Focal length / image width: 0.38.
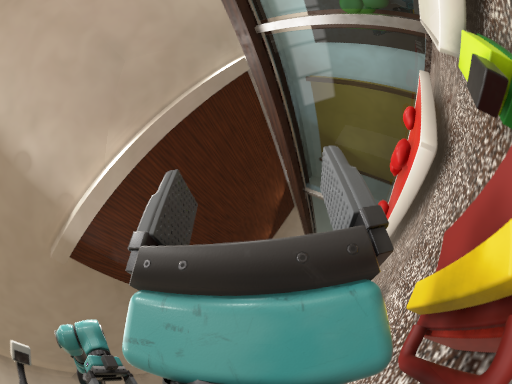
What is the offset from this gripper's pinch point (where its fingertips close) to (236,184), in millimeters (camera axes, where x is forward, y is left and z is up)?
(2971, 311, 111)

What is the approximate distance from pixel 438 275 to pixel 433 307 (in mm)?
18

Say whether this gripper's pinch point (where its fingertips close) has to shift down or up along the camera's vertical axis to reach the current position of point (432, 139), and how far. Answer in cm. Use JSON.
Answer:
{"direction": "up", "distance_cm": 10.5}

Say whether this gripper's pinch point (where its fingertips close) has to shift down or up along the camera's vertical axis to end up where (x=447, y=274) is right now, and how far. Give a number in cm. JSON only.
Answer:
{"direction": "down", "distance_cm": 5.1}

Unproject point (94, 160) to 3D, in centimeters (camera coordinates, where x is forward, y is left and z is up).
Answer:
(147.4, 164.2, 32.0)

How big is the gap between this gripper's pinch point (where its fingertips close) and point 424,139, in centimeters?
41.3

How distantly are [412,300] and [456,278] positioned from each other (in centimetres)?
5.2

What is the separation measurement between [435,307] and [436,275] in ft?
0.06

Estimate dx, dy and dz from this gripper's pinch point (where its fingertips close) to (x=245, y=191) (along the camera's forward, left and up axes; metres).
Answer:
(3.208, 0.179, 0.000)

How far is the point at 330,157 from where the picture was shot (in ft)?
0.34

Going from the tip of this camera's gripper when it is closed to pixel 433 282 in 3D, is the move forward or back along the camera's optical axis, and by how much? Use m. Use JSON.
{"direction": "back", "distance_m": 0.062}

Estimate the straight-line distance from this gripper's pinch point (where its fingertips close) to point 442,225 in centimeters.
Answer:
34.1

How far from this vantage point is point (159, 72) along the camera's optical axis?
1.65 metres

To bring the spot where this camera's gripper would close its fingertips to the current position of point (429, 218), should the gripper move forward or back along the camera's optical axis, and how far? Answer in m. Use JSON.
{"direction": "forward", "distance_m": 0.177}

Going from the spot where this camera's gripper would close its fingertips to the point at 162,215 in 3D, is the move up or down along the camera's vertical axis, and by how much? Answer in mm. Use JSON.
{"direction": "down", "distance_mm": 22}

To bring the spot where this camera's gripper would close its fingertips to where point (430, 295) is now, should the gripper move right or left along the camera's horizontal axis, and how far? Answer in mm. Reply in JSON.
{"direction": "right", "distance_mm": 98}

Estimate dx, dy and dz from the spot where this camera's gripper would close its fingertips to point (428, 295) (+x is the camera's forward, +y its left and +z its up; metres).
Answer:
(-0.064, -0.099, -0.067)

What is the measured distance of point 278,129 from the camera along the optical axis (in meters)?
1.41

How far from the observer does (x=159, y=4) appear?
1.21 metres

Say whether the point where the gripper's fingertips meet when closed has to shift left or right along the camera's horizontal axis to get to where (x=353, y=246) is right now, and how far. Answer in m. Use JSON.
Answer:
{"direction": "right", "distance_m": 0.036}
